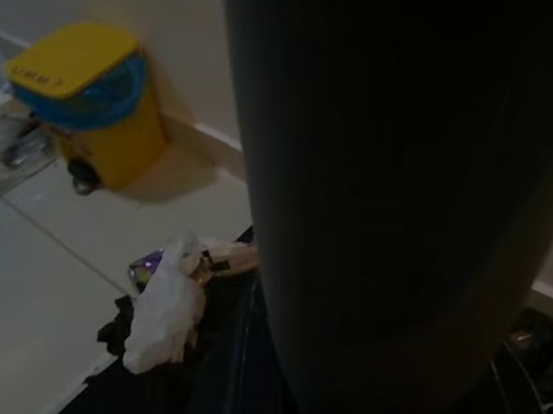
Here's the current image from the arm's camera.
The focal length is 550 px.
the white crumpled bag distance to camera: 621 mm
lens-to-pixel (123, 243) distance: 836 mm
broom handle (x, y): No broom handle in view
